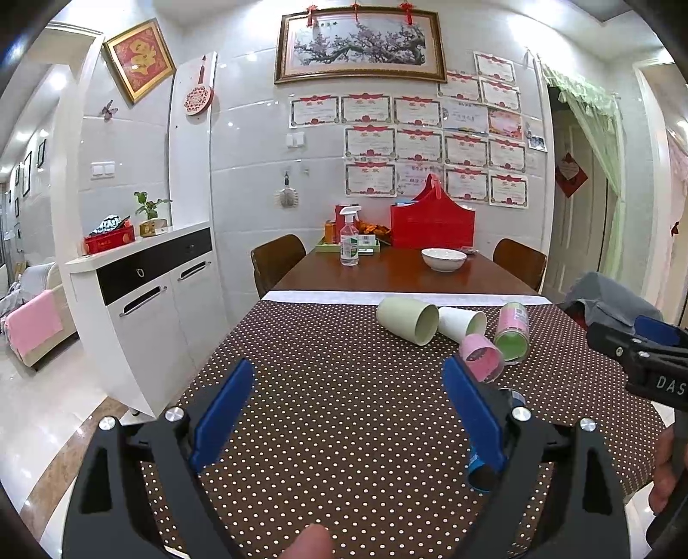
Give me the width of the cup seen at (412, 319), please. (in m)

0.073m

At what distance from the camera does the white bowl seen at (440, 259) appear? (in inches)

34.2in

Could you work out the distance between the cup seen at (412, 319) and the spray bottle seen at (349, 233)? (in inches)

23.1in

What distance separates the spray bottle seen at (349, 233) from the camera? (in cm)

96.8cm

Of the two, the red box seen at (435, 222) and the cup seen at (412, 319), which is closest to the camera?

The cup

